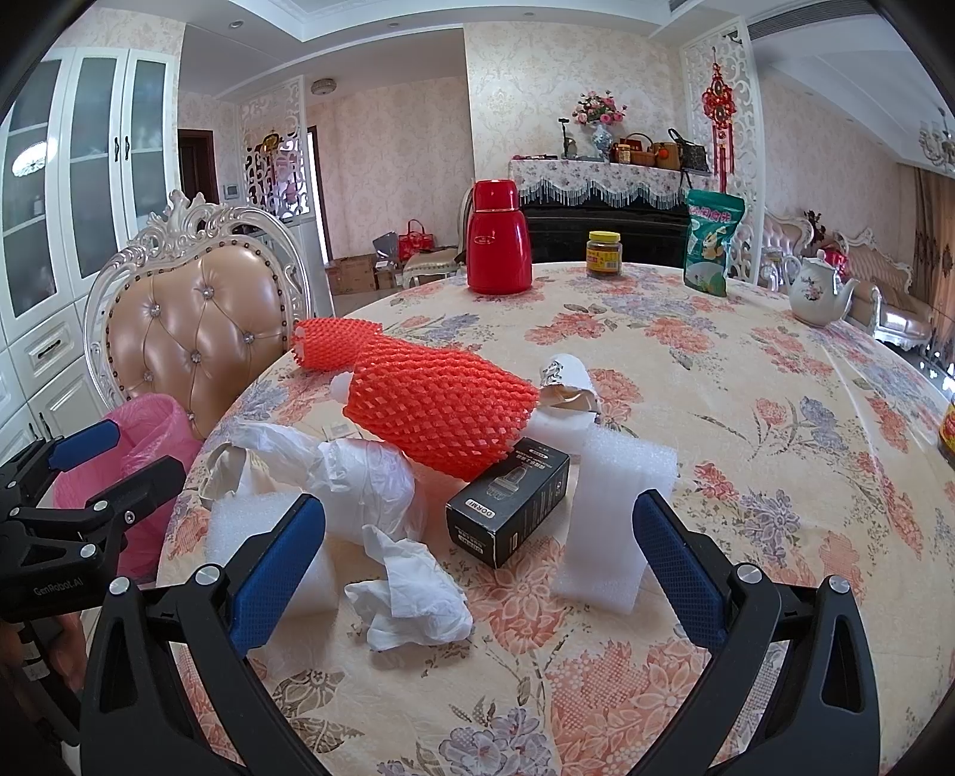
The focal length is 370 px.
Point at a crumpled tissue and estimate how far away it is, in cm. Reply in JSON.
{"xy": [412, 603], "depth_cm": 15.8}
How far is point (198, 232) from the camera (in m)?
0.533
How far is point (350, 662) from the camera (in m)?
0.155
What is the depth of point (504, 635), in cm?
17.2
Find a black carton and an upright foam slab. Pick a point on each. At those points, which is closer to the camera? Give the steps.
Black carton: at (508, 508), depth ≈ 20.7 cm
Upright foam slab: at (615, 514), depth ≈ 17.3 cm
Compare the depths: 17.3 < 20.7
Answer: upright foam slab
